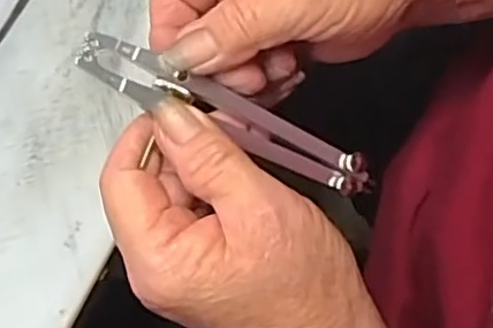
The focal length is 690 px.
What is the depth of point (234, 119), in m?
0.25
